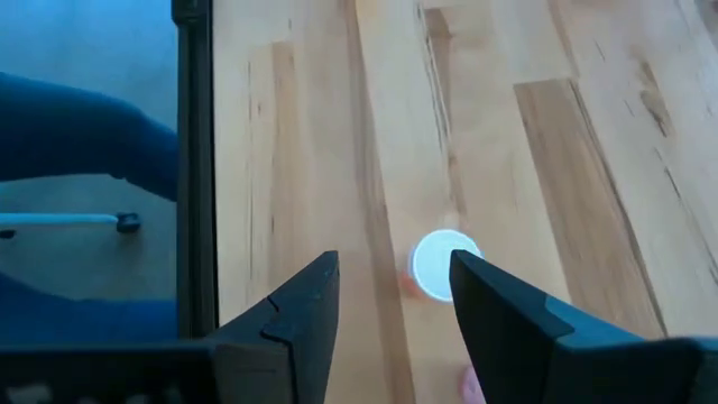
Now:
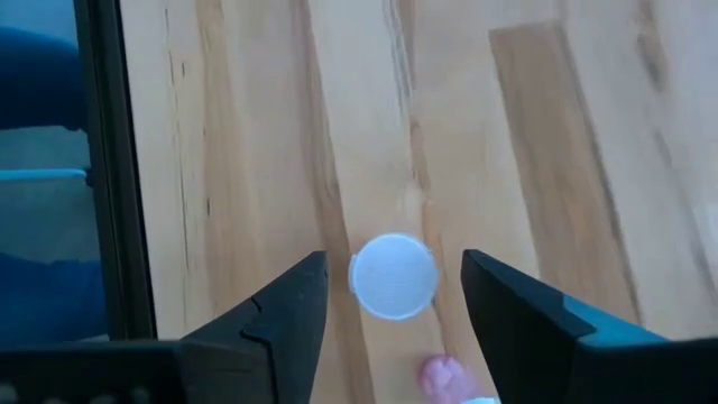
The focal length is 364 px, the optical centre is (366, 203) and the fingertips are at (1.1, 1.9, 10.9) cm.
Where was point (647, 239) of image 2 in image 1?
[665, 260]
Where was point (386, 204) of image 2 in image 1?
[427, 223]
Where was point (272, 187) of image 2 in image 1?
[328, 209]
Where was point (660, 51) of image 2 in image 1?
[661, 104]
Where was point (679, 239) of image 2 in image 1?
[696, 262]
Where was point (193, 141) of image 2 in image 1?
[263, 168]
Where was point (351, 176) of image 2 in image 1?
[398, 199]
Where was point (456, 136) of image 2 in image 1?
[488, 168]
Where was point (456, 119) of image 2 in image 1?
[487, 154]
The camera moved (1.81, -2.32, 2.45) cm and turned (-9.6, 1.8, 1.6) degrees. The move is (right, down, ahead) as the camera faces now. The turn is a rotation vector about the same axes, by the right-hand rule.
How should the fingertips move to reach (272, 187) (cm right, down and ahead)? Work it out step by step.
Match in image 1: (328, 209)
Lens distortion: small
With the camera's turn undone = (328, 209) rotated by (9.6, -1.8, -1.6) degrees = (315, 149)
Shift in x = 315 - 272 = 43 px
Pixels from centre = 315 - 366 = -51 px
Depth = (focal length * move right - pixels from centre * move ahead) / shift = (364 * 1.81 - (-51) * 2.45) / 43 = (658.84 - (-124.95)) / 43 = 783.79 / 43 = 18.2 cm
Right of the camera = (x - centre x) * depth / focal length = (272 - 366) * 18.2 / 364 = -4.7 cm
Down from the camera = (y - centre y) * depth / focal length = (187 - 203) * 18.2 / 364 = -0.8 cm
From the fingertips = (right, down, depth) - fingertips = (-4.7, -0.8, 18.2) - (1.1, 1.9, 10.9) = (-5.8, -2.7, 7.3) cm
Between the fingers? no
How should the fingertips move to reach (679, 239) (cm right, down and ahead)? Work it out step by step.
Match in image 1: (696, 262)
Lens distortion: small
With the camera's turn undone = (696, 262) rotated by (9.6, -1.8, -1.6) degrees = (673, 191)
Shift in y = 191 - 239 = -48 px
Pixels from centre = 191 - 203 = -12 px
Depth = (focal length * move down - pixels from centre * move ahead) / shift = (364 * (-2.32) - (-12) * 2.45) / (-48) = (-844.48 - (-29.4)) / (-48) = -815.08 / (-48) = 17.0 cm
Right of the camera ~ 14.8 cm
Down from the camera ~ 1.7 cm
From the fingertips = (right, down, depth) - fingertips = (14.8, 1.7, 17.0) - (1.1, 1.9, 10.9) = (13.7, -0.2, 6.1) cm
Between the fingers? no
